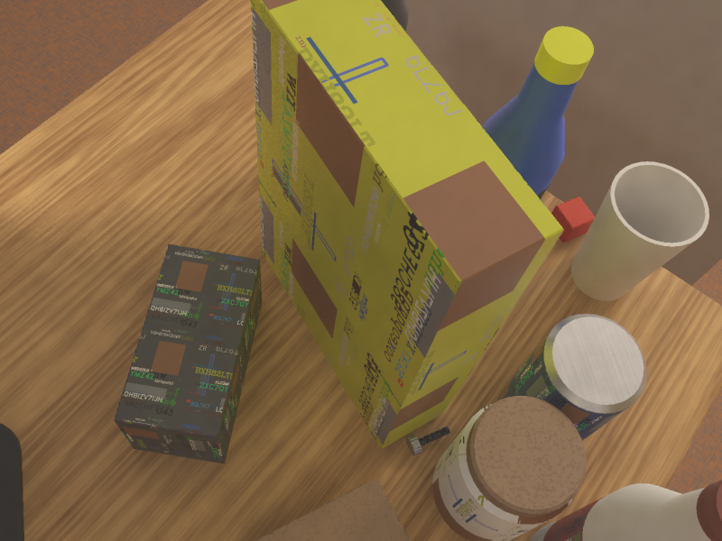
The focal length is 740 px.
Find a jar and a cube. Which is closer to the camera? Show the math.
Jar: at (509, 470), depth ≈ 42.8 cm
Cube: at (573, 218), depth ≈ 62.3 cm
Compare the depths: 42.8 < 62.3
Answer: jar
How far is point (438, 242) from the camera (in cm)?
30.9
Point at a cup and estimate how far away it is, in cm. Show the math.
Pixel: (652, 214)
Edge pixels: (571, 271), (691, 180)
Size in pixels = sqrt((691 - 571)^2 + (271 - 180)^2) = 151 px
Real size ≈ 12.0 cm
Distance from the camera = focal length * real size / size in pixels = 740 * 12.0 / 151 = 58.8 cm
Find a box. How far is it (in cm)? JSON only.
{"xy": [384, 207], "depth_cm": 33.8}
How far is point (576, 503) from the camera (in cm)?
53.7
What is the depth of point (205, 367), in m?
0.482
